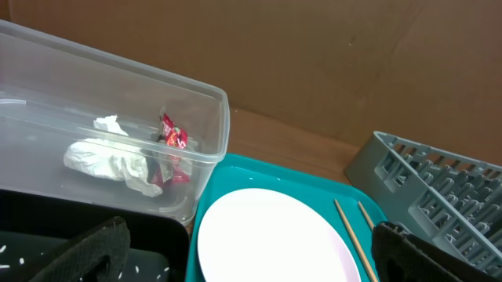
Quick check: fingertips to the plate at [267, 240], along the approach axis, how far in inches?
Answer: 5.8
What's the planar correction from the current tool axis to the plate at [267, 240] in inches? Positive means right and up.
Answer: [+0.8, -6.5]
